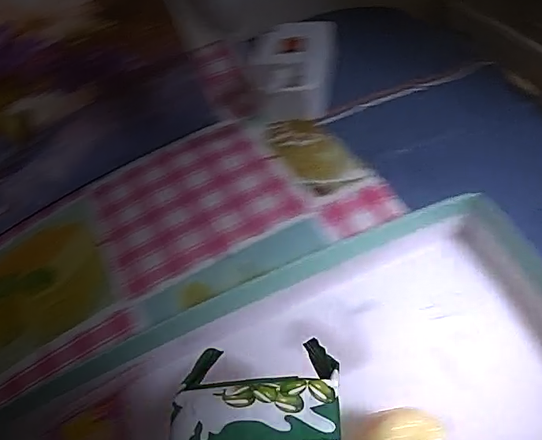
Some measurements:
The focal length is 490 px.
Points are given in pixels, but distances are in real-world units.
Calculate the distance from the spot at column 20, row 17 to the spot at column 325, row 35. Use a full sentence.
The real-world distance between the spot at column 20, row 17 and the spot at column 325, row 35 is approximately 0.239 m.
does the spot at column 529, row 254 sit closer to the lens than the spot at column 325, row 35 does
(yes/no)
Yes.
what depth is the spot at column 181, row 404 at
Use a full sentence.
The picture puts the spot at column 181, row 404 at a depth of 0.101 m.
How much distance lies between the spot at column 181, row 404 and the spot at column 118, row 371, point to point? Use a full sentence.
The 3D distance between the spot at column 181, row 404 and the spot at column 118, row 371 comes to 0.143 m.
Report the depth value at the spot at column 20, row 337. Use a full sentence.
Measured from the camera, the spot at column 20, row 337 is 0.275 m away.
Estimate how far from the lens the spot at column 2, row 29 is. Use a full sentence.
From the lens, the spot at column 2, row 29 is about 0.286 m away.
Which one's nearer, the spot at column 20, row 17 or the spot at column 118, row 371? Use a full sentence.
Of the spot at column 20, row 17 and the spot at column 118, row 371, nearest the camera position is the spot at column 118, row 371.
